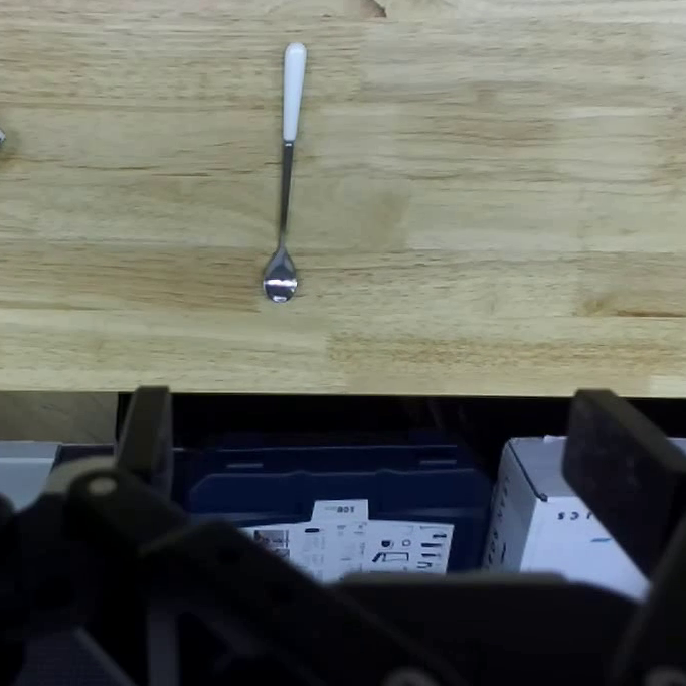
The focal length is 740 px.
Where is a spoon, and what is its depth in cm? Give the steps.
Location: (278, 275)
Endpoints: (279, 302), (289, 46)
Size in the image = sqrt((289 - 279)^2 + (302 - 46)^2) = 256 px
True size: about 17.2 cm
Depth = focal length * true size / size in the image = 740 * 17.2 / 256 = 49.7 cm
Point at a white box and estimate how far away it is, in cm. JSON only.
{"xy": [546, 536], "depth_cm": 83.6}
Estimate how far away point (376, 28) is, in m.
0.466
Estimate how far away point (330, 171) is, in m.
0.505
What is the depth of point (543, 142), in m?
0.498
